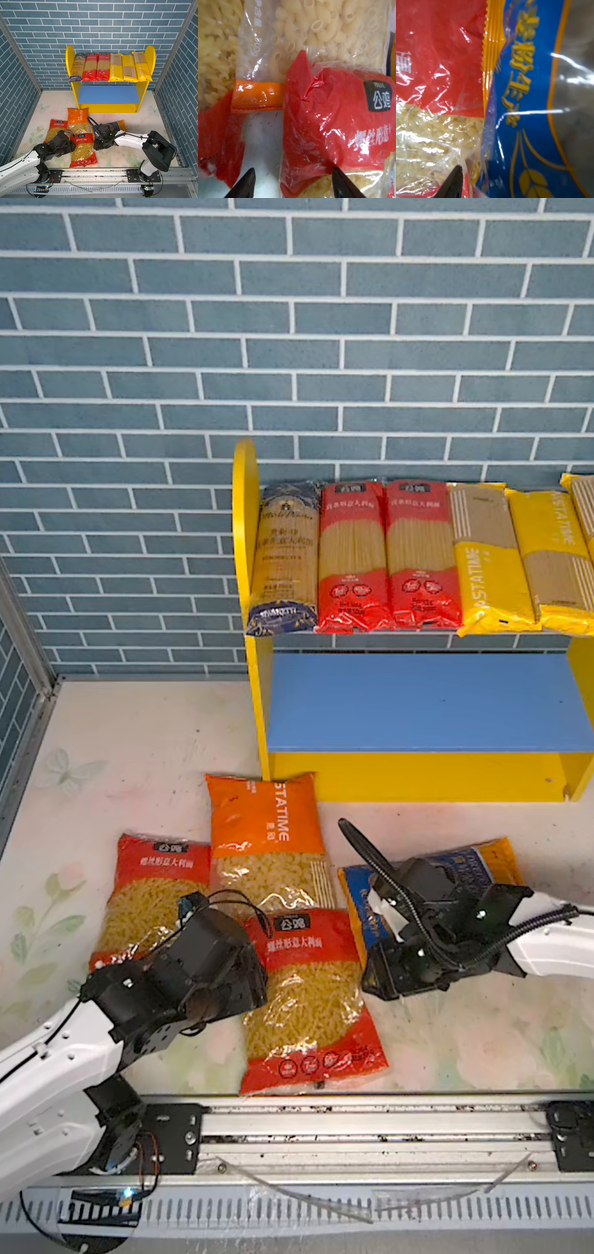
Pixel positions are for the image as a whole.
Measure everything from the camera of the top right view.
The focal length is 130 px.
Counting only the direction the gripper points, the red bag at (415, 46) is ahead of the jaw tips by 1.7 centimeters.
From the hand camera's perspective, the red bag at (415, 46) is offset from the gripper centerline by 7.8 centimeters up.
